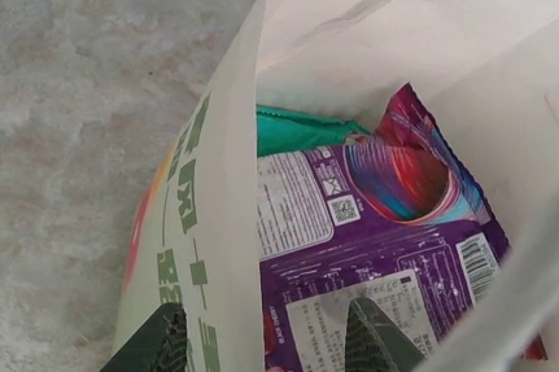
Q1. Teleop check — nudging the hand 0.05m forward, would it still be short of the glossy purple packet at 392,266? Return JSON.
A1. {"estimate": true}

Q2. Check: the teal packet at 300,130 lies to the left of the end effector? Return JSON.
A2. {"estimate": false}

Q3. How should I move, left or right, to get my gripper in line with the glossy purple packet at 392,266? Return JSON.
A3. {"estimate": "right"}

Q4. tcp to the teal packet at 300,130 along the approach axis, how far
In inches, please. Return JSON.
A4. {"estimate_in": 7.3}

